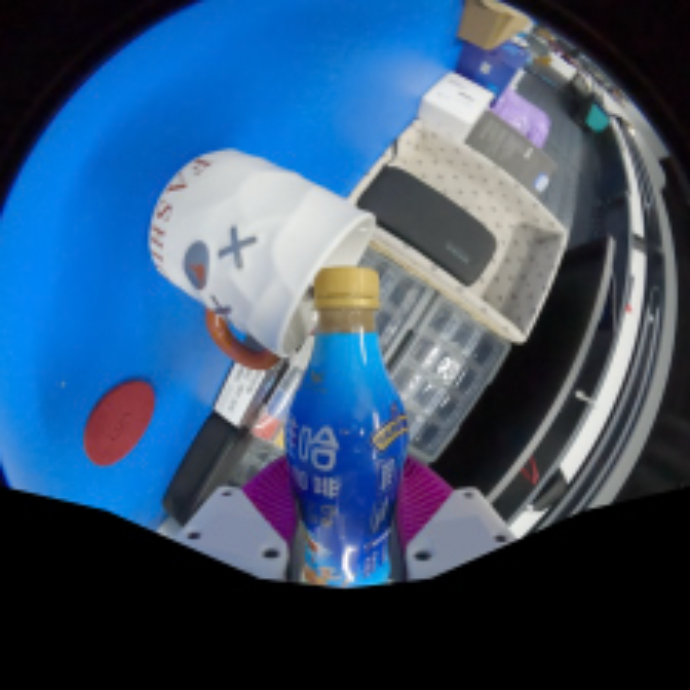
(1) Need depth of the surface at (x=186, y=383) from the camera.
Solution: 23.8 cm
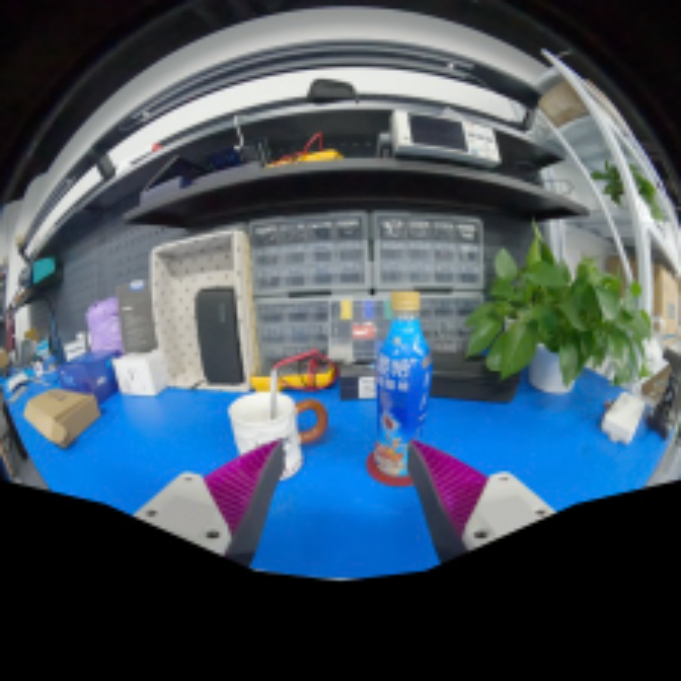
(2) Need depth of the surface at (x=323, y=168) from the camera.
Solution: 40.8 cm
